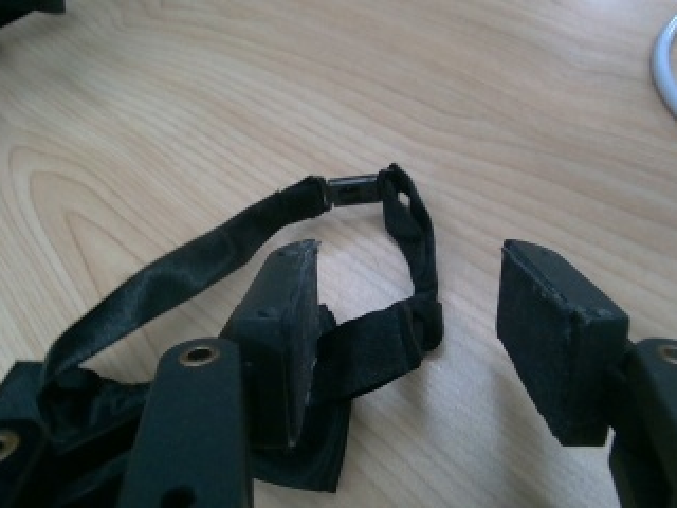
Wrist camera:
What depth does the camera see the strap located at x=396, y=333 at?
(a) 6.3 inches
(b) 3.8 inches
b
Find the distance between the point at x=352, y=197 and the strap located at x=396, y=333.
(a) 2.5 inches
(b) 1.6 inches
a
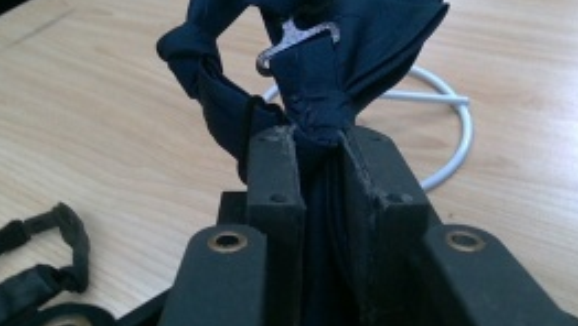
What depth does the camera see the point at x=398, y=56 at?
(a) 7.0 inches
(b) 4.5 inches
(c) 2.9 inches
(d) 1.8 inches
b
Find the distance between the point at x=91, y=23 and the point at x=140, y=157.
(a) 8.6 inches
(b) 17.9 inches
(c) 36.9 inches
a
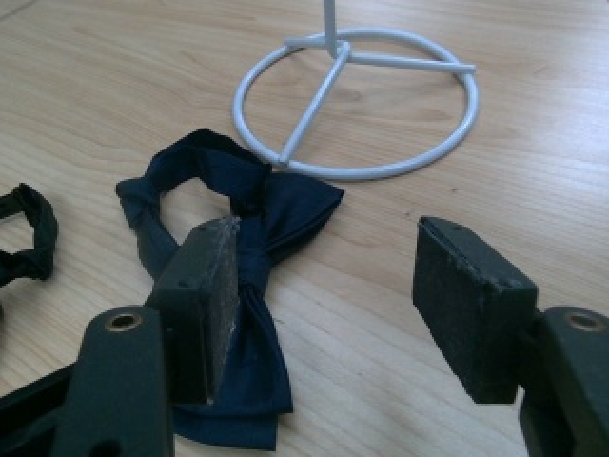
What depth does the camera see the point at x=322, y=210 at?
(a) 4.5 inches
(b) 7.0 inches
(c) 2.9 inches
b
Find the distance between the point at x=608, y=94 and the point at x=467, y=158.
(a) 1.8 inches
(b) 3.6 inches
b
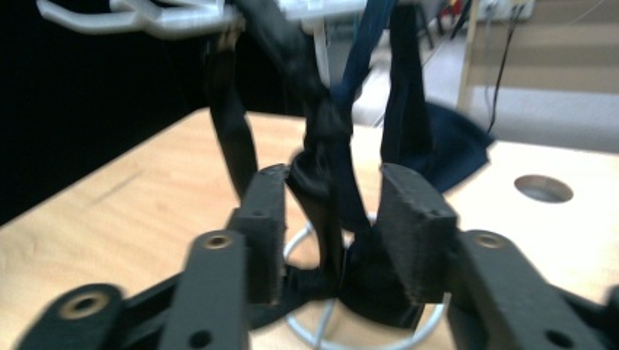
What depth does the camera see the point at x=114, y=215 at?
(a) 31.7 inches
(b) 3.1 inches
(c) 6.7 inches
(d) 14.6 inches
d
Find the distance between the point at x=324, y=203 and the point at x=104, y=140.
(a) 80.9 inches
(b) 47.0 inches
b
